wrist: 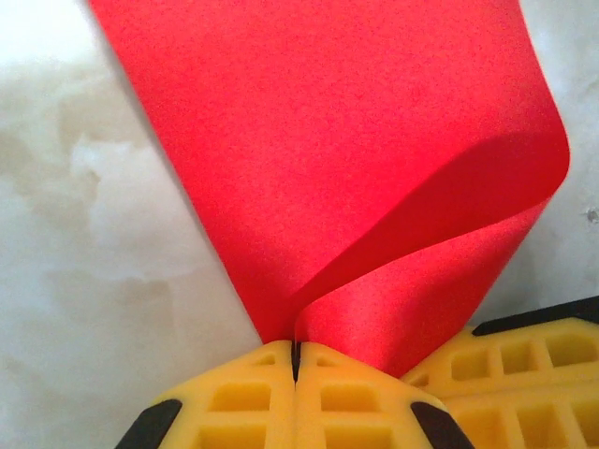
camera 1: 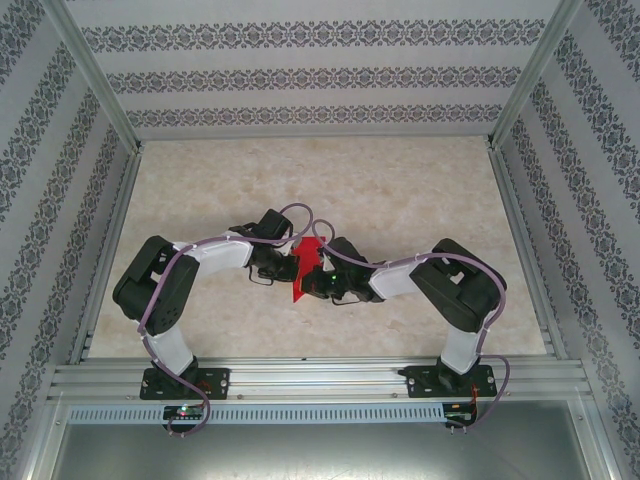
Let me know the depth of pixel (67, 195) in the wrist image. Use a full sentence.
In camera coordinates, pixel (67, 195) in the wrist image has a depth of 6.9 centimetres.
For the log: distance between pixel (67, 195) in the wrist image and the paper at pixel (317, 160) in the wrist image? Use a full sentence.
distance from pixel (67, 195) in the wrist image to the paper at pixel (317, 160) in the wrist image is roughly 5.1 centimetres
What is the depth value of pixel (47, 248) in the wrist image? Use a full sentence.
The depth of pixel (47, 248) in the wrist image is 7.0 centimetres.
